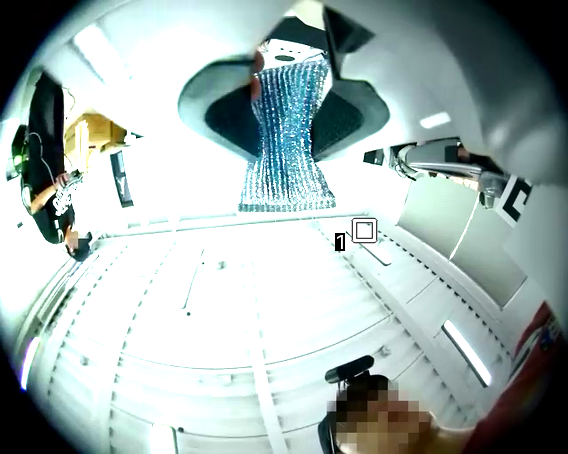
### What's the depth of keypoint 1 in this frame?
approximately 345 cm

